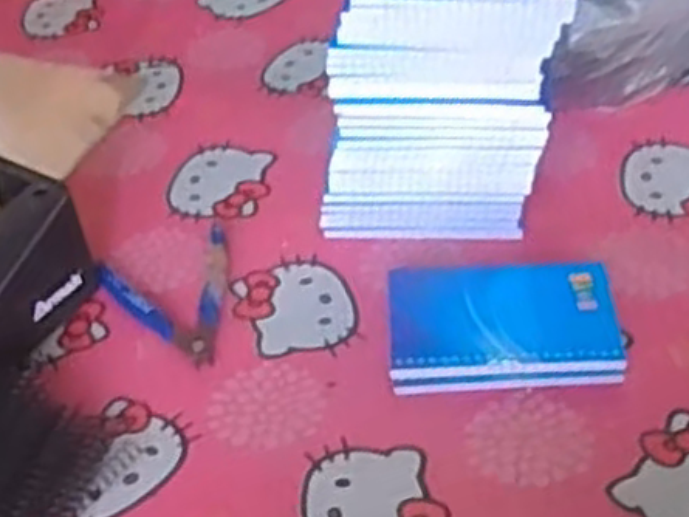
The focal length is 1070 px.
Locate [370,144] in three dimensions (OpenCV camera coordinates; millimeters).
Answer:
(17, -74, 696)

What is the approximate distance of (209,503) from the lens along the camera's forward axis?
58.0 centimetres

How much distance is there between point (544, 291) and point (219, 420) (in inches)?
8.17

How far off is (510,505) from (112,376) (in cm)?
25.1

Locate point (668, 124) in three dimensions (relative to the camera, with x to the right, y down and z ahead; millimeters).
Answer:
(238, -98, 797)

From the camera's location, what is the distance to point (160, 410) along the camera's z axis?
0.63 m

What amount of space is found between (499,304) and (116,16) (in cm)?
51.3

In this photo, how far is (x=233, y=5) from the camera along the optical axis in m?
0.97

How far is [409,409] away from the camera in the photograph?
2.018 ft

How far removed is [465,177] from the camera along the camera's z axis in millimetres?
699

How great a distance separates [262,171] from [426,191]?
0.14 m

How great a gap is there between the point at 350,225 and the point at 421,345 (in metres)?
0.13

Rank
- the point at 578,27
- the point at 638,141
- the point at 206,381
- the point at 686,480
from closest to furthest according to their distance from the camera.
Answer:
the point at 686,480 < the point at 206,381 < the point at 578,27 < the point at 638,141

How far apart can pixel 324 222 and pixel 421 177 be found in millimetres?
74

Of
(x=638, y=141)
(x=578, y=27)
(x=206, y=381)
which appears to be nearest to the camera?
(x=206, y=381)

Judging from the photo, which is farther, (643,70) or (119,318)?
(643,70)

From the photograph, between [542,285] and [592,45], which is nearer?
[542,285]

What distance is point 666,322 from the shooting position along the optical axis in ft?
2.13

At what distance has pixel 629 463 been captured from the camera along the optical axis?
1.902 feet

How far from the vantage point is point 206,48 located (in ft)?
3.02

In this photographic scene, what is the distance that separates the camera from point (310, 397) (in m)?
0.63

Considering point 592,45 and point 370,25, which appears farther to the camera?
point 592,45

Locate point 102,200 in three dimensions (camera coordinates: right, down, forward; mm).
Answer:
(-175, -42, 772)
